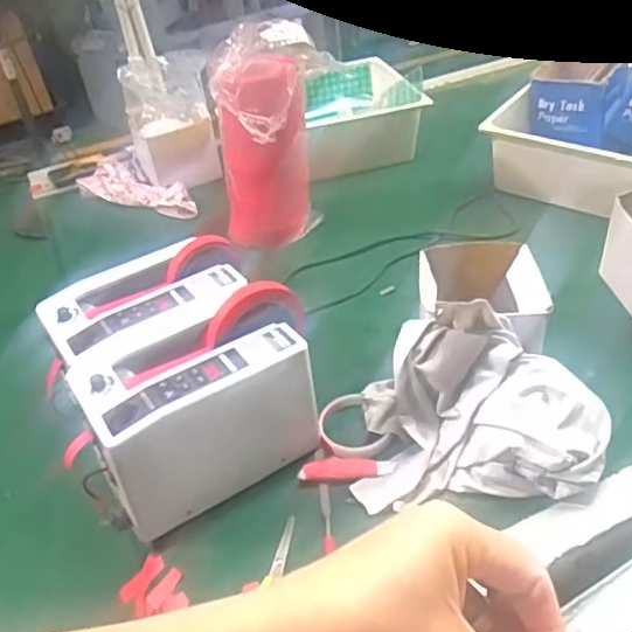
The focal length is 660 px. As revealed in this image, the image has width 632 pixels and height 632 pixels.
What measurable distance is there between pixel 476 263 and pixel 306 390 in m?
0.27

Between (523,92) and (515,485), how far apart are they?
0.77 m

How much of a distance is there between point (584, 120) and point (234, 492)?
880mm

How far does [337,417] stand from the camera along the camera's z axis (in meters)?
0.75

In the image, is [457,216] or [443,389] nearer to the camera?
[443,389]

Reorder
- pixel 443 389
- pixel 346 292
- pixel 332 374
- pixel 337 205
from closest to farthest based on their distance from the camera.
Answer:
pixel 443 389 < pixel 332 374 < pixel 346 292 < pixel 337 205

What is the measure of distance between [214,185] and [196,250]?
1.742 feet

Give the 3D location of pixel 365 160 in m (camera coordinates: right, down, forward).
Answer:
(0.091, -0.287, 1.221)

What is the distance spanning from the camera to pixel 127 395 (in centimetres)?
62.4

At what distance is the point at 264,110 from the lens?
35.79 inches

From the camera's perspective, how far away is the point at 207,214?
1.29 m

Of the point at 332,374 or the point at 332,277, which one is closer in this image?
the point at 332,374

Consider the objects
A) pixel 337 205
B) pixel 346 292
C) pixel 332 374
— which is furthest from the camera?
pixel 337 205

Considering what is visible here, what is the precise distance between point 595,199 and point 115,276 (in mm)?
709

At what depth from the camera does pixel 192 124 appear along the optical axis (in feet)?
4.06

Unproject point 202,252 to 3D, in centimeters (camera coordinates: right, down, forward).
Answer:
(-13.5, -7.5, 78.7)

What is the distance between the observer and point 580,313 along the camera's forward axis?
85.3 centimetres

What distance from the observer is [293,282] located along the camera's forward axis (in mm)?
939

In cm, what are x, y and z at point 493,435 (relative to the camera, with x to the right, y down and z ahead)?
(17.2, 11.6, 64.0)

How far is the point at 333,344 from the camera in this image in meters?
0.87

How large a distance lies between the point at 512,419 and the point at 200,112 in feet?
2.86

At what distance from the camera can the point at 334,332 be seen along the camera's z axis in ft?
2.90

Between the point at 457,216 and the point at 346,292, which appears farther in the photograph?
the point at 457,216
